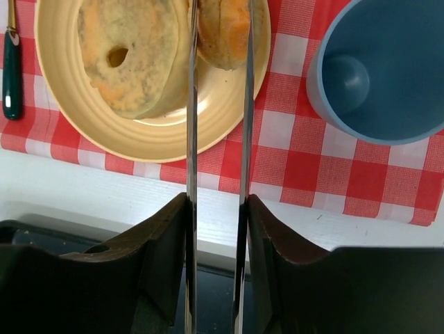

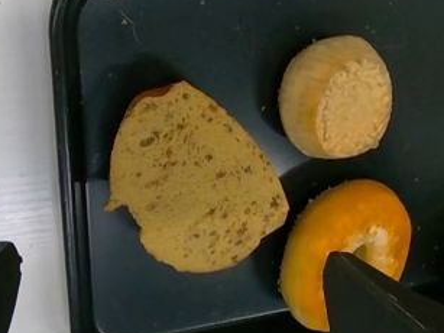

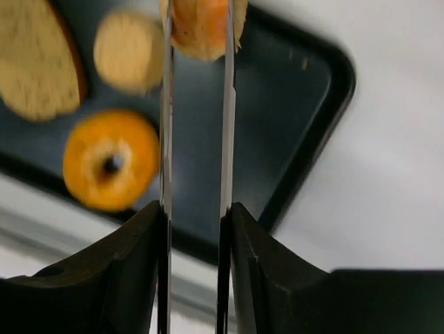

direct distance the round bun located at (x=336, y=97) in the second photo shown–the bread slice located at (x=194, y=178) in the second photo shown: 8 centimeters
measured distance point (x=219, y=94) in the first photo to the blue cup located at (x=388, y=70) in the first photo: 13 centimeters
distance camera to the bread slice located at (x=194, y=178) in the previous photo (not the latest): 29 centimeters
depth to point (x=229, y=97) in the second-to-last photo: 31 centimeters
